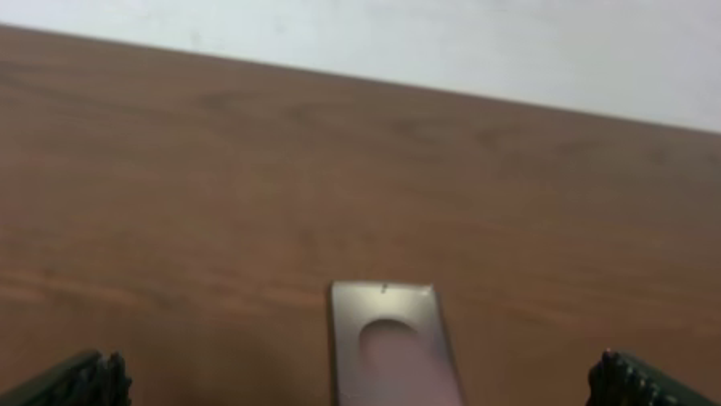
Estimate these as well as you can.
range to pixel column 114, row 227: 355 mm
range to pixel column 580, row 56: 646 mm
range to pixel column 623, row 89: 687 mm
range to pixel column 598, row 64: 657 mm
range to pixel column 172, row 119: 460 mm
range to pixel column 39, row 24: 519 mm
pixel column 273, row 347 depth (from camera): 315 mm
3D dist pixel column 114, row 227 to pixel column 598, row 64: 589 mm
